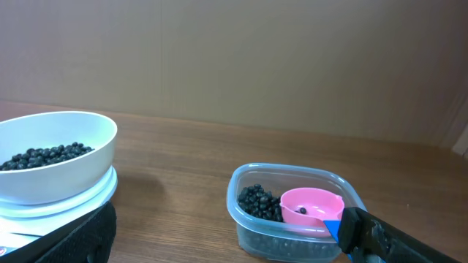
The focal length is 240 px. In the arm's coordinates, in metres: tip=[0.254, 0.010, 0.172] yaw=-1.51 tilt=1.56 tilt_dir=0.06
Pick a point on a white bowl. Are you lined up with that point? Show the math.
White bowl: pixel (44, 185)
Spot straight below the gripper: below the image
Offset right in the image ≈ -0.196 m
Offset up in the image ≈ 0.133 m
Image right, in the arm's axes = (cos(yaw), sin(yaw)) = (cos(-1.51), sin(-1.51)) = (0.061, -0.998)
Image up, in the arm's axes = (-sin(yaw), cos(yaw)) = (0.998, 0.061)
Move = offset right · image right + offset up · image up = -0.196 · (0.061, -0.998) + 0.133 · (0.998, 0.061) = (0.121, 0.204) m
Target = tip + move = (0.254, 0.010) + (0.121, 0.204) = (0.375, 0.214) m
Distance to move = √(0.121² + 0.204²) = 0.237 m
Lined up (within 0.02 m)? 0.237 ≥ 0.02, so no
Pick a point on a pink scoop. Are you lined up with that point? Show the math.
Pink scoop: pixel (322, 203)
Spot straight below the gripper: below the image
Offset right in the image ≈ 0.133 m
Offset up in the image ≈ 0.172 m
Image right, in the arm's axes = (cos(yaw), sin(yaw)) = (cos(-1.51), sin(-1.51)) = (0.061, -0.998)
Image up, in the arm's axes = (-sin(yaw), cos(yaw)) = (0.998, 0.061)
Move = offset right · image right + offset up · image up = 0.133 · (0.061, -0.998) + 0.172 · (0.998, 0.061) = (0.180, -0.122) m
Target = tip + move = (0.254, 0.010) + (0.180, -0.122) = (0.434, -0.112) m
Distance to move = √(0.180² + (-0.122)²) = 0.217 m
Lined up (within 0.02 m)? 0.217 ≥ 0.02, so no
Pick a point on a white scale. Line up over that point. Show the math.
White scale: pixel (28, 221)
Spot straight below the gripper: below the image
Offset right in the image ≈ -0.226 m
Offset up in the image ≈ 0.131 m
Image right, in the arm's axes = (cos(yaw), sin(yaw)) = (cos(-1.51), sin(-1.51)) = (0.061, -0.998)
Image up, in the arm's axes = (-sin(yaw), cos(yaw)) = (0.998, 0.061)
Move = offset right · image right + offset up · image up = -0.226 · (0.061, -0.998) + 0.131 · (0.998, 0.061) = (0.117, 0.234) m
Target = tip + move = (0.254, 0.010) + (0.117, 0.234) = (0.371, 0.244) m
Distance to move = √(0.117² + 0.234²) = 0.262 m
Already lined up (within 0.02 m)? 0.262 ≥ 0.02, so no
